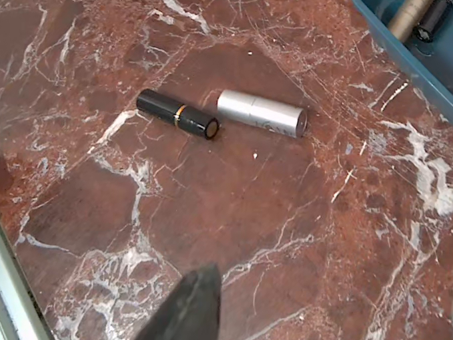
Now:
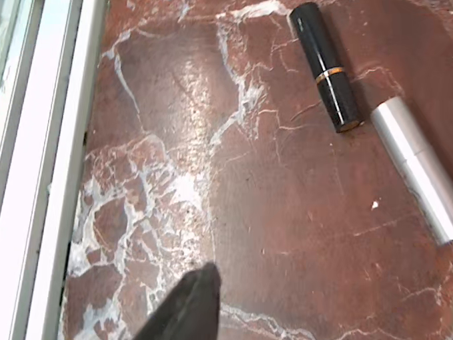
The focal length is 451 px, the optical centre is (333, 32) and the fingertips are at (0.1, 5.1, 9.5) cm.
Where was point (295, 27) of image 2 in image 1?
[146, 111]
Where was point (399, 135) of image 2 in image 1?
[240, 105]
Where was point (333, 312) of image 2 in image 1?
[269, 225]
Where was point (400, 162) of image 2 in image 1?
[251, 119]
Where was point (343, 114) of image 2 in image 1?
[206, 126]
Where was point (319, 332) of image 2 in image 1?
[268, 243]
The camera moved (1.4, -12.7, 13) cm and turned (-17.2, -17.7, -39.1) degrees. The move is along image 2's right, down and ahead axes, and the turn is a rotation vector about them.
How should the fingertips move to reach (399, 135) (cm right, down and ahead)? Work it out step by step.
Match in image 1: (240, 105)
Lens distortion: small
Without the rotation = (240, 105) rotated by (17.2, 17.7, 39.1) degrees = (391, -51)
Shift in y = -51 - 135 = -186 px
Pixels from centre = -51 - 32 = -83 px
Depth = (focal length · move down - pixels from centre · move ahead) / shift = (451 · (-12.7) - (-83) · 13) / (-186) = (-5727.7 - (-1079)) / (-186) = -4648.7 / (-186) = 25.0 cm
Right of the camera ≈ 3.7 cm
Down from the camera ≈ 5.3 cm
Offset = (right, down, depth) - fingertips = (3.7, 5.3, 25.0) - (0.1, 5.1, 9.5) = (3.6, 0.2, 15.5) cm
If I closed now, would that point be between the fingertips? no
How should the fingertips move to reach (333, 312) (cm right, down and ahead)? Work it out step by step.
Match in image 1: (269, 225)
Lens distortion: small
Without the rotation = (269, 225) rotated by (17.2, 17.7, 39.1) degrees = (344, 54)
Shift in y = 54 - 312 = -258 px
Pixels from centre = 54 - 32 = 22 px
Depth = (focal length · move down - pixels from centre · move ahead) / shift = (451 · (-12.7) - 22 · 13) / (-258) = (-5727.7 - 286) / (-258) = -6013.7 / (-258) = 23.3 cm
Right of the camera ≈ 0.0 cm
Down from the camera ≈ 13.5 cm
Offset = (right, down, depth) - fingertips = (0.0, 13.5, 23.3) - (0.1, 5.1, 9.5) = (-0.1, 8.4, 13.8) cm
If I closed now, would that point be between the fingertips? no
